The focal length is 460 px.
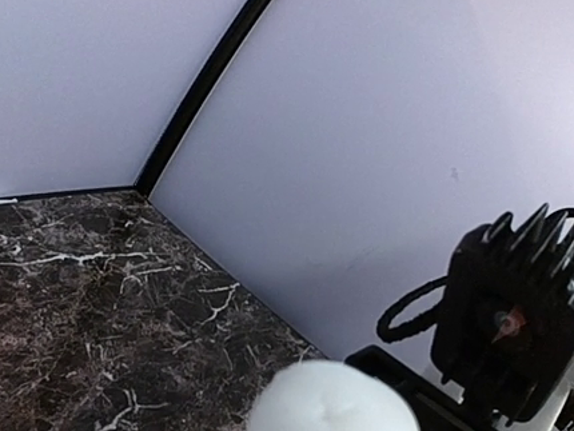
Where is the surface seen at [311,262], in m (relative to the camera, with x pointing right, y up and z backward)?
(0.047, -0.088, -0.863)

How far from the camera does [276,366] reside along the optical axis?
68.3 centimetres

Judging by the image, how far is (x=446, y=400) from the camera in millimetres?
152

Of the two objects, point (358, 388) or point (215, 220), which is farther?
point (215, 220)

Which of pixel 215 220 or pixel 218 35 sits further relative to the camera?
pixel 215 220

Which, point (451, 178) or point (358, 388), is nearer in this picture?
point (358, 388)

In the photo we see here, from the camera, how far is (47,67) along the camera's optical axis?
57.4 cm

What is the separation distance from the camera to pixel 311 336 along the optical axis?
2.853ft

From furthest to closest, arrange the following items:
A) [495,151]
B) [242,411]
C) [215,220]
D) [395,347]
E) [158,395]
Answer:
[215,220] > [395,347] > [495,151] > [242,411] > [158,395]

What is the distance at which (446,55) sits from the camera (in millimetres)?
744

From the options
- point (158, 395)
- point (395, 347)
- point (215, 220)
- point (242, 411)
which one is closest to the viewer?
point (158, 395)

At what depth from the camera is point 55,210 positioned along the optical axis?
674mm

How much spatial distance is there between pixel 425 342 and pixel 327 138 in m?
0.419

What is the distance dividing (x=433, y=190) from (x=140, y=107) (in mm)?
555

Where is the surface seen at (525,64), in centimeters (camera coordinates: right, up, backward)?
(40.7, 26.9, -69.3)

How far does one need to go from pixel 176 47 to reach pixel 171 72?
5.8cm

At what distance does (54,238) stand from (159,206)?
14.97 inches

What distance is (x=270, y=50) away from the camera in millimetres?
868

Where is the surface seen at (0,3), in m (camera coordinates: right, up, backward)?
(-0.347, 0.259, -0.441)

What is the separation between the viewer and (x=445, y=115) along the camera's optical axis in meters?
0.755

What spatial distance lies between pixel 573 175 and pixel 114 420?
2.538 feet

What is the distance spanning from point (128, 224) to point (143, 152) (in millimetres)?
202

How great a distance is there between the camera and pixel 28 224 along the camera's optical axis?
60.2cm
